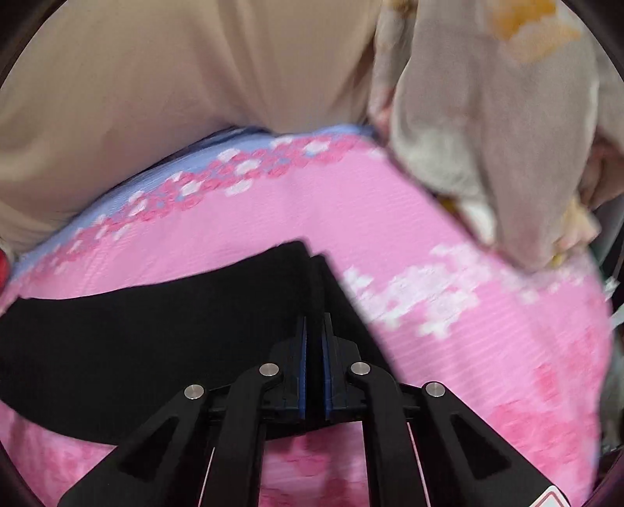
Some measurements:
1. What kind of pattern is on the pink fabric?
White and darker pink flowers
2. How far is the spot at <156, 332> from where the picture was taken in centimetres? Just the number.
14.9
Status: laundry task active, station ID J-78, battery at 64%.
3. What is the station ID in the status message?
J-78
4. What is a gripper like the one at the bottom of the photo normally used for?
It is used to grasp and move objects.
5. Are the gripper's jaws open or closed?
Closed or nearly closed
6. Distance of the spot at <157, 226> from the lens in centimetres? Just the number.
26.1
